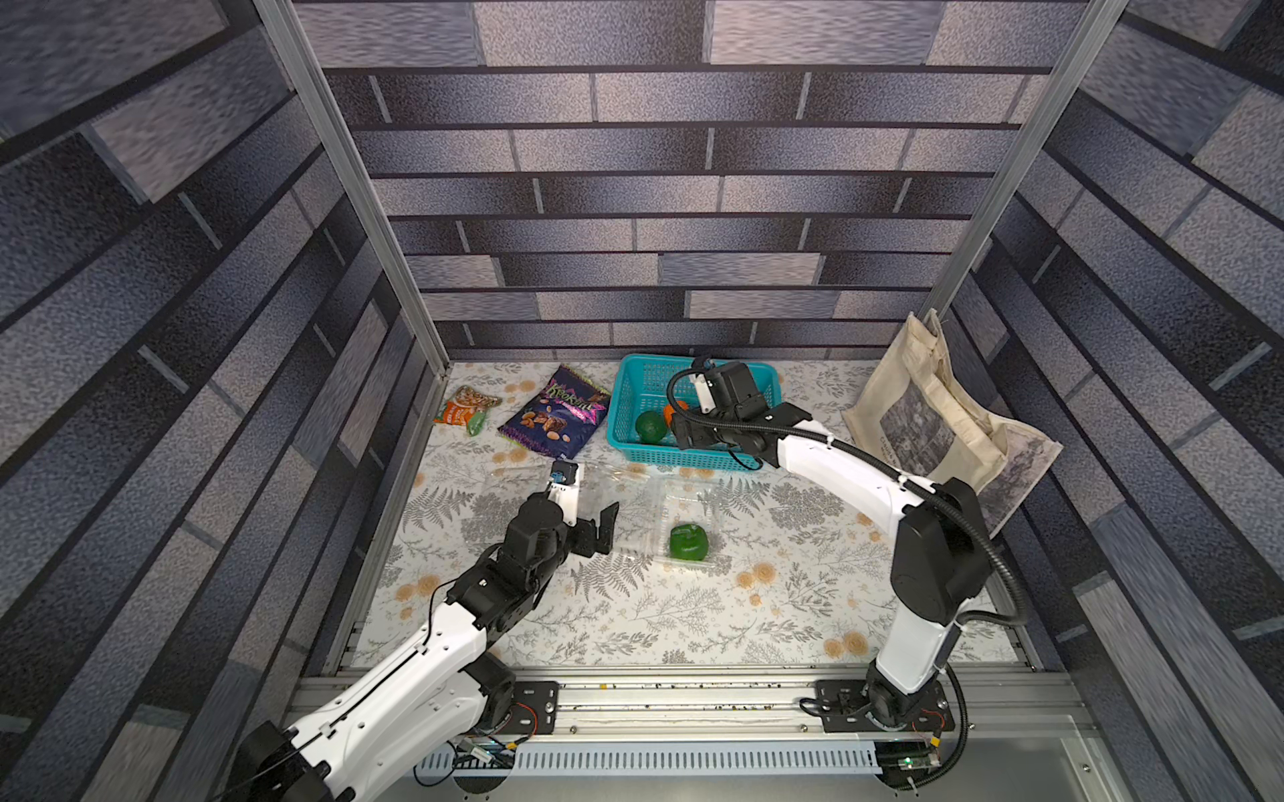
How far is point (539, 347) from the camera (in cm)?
124.8
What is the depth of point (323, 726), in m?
0.436
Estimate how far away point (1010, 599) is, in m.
0.913
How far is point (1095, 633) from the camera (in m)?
0.735
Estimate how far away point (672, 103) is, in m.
0.830
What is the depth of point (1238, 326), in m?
0.552
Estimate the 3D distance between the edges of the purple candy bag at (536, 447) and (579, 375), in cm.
20.6
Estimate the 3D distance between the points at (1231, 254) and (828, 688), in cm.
76.1
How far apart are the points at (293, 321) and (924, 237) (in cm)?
118.3
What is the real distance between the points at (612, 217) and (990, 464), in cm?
79.2
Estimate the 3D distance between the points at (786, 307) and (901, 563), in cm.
77.1
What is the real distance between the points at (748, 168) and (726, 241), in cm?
15.4
